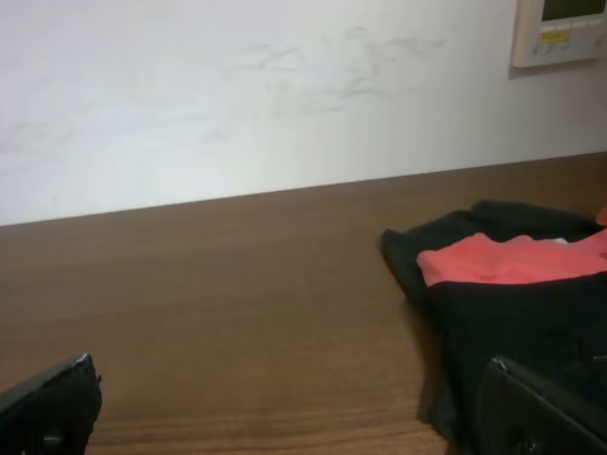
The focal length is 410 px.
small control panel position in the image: (577, 32)
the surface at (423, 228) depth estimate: 48.5 cm
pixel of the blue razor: Not in this picture
